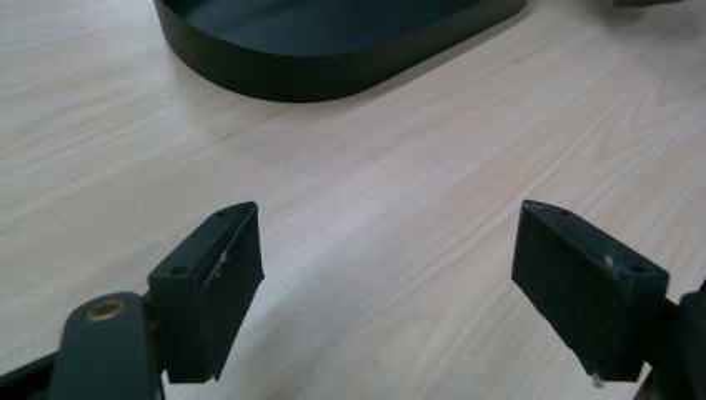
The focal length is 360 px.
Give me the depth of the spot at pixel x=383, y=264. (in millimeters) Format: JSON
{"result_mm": 151}
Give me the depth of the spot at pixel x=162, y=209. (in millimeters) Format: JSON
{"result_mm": 149}
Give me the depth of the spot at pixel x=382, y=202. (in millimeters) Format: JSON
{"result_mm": 166}
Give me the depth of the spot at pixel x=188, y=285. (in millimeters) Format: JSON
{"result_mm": 64}
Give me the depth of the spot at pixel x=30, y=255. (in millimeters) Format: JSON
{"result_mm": 132}
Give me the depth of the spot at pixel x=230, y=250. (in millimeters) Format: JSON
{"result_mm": 79}
